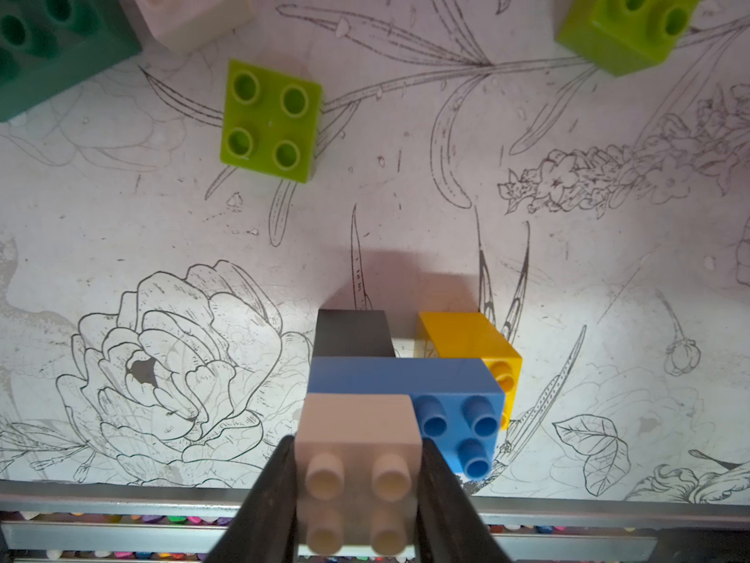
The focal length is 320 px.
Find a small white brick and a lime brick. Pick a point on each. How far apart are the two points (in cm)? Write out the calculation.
Small white brick: pixel (359, 444), depth ≈ 7.6 cm
Lime brick: pixel (271, 108), depth ≈ 10.7 cm
Gap in the image plane ≈ 9.6 cm
Depth gap = 10.7 − 7.6 = 3.1 cm
Total distance = √(gap in the image plane² + depth gap²) = √(9.6² + 3.1²) = 10.1 cm
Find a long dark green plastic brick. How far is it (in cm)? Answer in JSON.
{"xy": [5, 51], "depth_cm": 10.0}
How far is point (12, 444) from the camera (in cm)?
16.8
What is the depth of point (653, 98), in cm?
12.9
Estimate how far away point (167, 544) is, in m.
0.19
